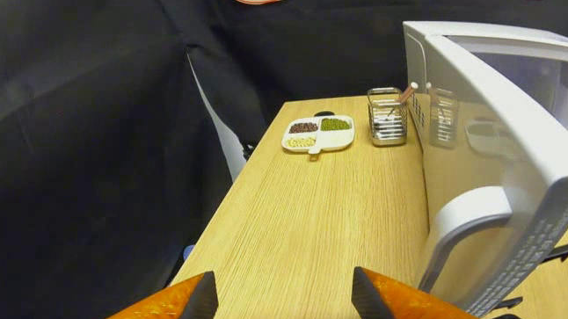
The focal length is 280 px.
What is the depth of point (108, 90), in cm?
63.1
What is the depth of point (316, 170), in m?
0.530
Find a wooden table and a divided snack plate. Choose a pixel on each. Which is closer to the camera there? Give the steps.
Wooden table: pixel (319, 223), depth ≈ 40.5 cm
Divided snack plate: pixel (319, 133), depth ≈ 63.2 cm
Depths: 40.5 < 63.2
Closer to the camera: wooden table
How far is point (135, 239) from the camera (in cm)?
74.0
